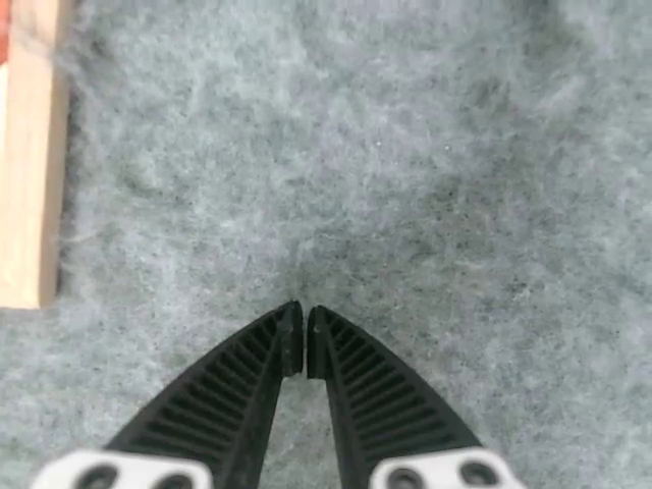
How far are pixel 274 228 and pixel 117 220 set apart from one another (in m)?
0.04

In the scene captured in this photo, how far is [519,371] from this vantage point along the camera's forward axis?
134 mm

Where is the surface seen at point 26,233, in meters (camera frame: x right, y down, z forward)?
(-0.069, -0.001, 0.109)

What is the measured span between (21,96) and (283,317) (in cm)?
7.9

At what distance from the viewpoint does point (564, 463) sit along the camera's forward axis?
138mm

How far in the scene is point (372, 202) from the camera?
0.12 metres

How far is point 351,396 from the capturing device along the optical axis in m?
0.09

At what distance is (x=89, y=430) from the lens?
124 mm

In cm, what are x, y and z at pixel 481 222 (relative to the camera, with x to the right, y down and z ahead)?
(4.4, -0.4, 12.7)

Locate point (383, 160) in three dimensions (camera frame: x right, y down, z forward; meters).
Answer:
(0.017, -0.021, 0.123)

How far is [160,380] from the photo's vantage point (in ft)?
0.41

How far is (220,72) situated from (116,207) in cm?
4.3

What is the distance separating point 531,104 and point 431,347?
0.07 m

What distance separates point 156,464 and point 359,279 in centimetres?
6.9

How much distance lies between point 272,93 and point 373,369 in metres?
0.07

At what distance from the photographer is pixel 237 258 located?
0.12 meters

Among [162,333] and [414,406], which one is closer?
[414,406]

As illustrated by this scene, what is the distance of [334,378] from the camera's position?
0.10 m

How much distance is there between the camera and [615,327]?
134mm

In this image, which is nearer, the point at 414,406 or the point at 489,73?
the point at 414,406
